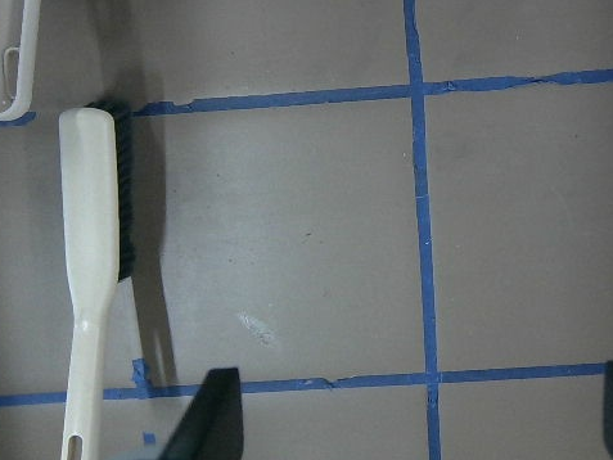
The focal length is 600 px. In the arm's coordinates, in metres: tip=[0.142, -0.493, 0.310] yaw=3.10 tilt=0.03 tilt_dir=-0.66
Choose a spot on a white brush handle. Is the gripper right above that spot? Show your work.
White brush handle: pixel (86, 130)
Where the gripper would land: (401, 199)
Error right in the picture ~ -0.219 m
Error up in the picture ~ 0.063 m
Picture right, in the arm's axes = (cos(yaw), sin(yaw)) = (cos(3.10), sin(3.10)) = (-0.999, 0.042)
Picture up, in the arm's axes = (-sin(yaw), cos(yaw)) = (-0.042, -0.999)
Move = error right * picture right + error up * picture up = -0.219 * (-0.999, 0.042) + 0.063 * (-0.042, -0.999) = (0.216, -0.072) m
New position = tip + move = (0.142, -0.493) + (0.216, -0.072) = (0.358, -0.565) m
Length of the move = sqrt(0.216**2 + (-0.072)**2) = 0.228 m
Lined up (within 0.02 m)? 0.228 >= 0.02, so no
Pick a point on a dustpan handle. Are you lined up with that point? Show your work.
Dustpan handle: pixel (13, 9)
Where the gripper would land: (401, 199)
Error right in the picture ~ -0.252 m
Error up in the picture ~ 0.144 m
Picture right, in the arm's axes = (cos(yaw), sin(yaw)) = (cos(3.10), sin(3.10)) = (-0.999, 0.042)
Picture up, in the arm's axes = (-sin(yaw), cos(yaw)) = (-0.042, -0.999)
Move = error right * picture right + error up * picture up = -0.252 * (-0.999, 0.042) + 0.144 * (-0.042, -0.999) = (0.246, -0.154) m
New position = tip + move = (0.142, -0.493) + (0.246, -0.154) = (0.388, -0.647) m
Length of the move = sqrt(0.246**2 + (-0.154)**2) = 0.290 m
Lined up (within 0.02 m)? 0.290 >= 0.02, so no
